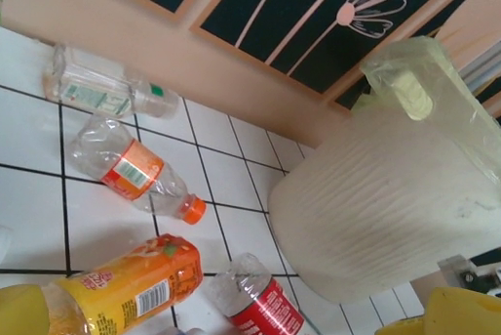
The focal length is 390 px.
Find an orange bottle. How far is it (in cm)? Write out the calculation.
Position in the image: (96, 304)
Endpoints: (78, 274), (120, 333)
Apparent size = √((120 − 78)² + (333 − 274)²) = 72 px
Physical size ≈ 5.2 cm
Distance from the camera = focal length × physical size / apparent size = 390 × 5.2 / 72 = 28.2 cm
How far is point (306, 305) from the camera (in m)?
0.515
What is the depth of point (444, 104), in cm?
40.3
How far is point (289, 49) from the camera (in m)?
0.621
